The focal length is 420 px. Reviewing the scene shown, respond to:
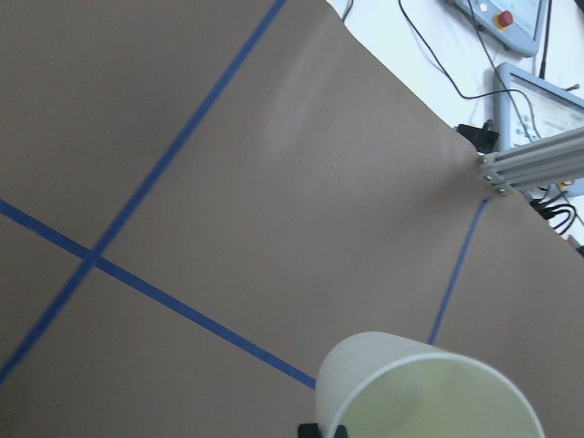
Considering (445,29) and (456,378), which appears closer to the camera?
(456,378)

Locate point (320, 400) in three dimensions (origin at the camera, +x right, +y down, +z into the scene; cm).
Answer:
(1.3, 8.1, 19.3)

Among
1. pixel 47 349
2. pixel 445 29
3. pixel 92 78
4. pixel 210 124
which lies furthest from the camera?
pixel 445 29

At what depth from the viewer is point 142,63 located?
419 millimetres

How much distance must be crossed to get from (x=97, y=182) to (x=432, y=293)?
16.58 inches

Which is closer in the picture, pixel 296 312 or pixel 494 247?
pixel 296 312

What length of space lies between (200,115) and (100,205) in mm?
135

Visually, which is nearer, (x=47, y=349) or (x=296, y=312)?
(x=47, y=349)

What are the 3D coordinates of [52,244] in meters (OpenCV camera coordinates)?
(-0.205, 0.019, 0.361)

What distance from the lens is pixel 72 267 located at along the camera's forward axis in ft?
1.20

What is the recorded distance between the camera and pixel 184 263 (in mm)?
412

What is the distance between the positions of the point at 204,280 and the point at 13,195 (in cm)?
17.9

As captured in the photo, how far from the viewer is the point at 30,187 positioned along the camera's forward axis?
359 millimetres

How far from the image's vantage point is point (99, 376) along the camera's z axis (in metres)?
0.36

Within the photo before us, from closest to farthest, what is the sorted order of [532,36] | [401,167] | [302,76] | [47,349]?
[47,349], [302,76], [401,167], [532,36]

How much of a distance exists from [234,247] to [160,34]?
0.23 meters

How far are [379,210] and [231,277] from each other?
211mm

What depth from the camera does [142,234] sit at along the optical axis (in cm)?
39.7

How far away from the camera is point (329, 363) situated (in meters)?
0.21

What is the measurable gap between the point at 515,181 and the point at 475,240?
0.10 m

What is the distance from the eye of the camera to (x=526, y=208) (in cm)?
67.1

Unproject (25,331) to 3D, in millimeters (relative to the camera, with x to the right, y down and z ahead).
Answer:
(-217, 90, 343)

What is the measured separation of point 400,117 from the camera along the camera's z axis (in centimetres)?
56.9
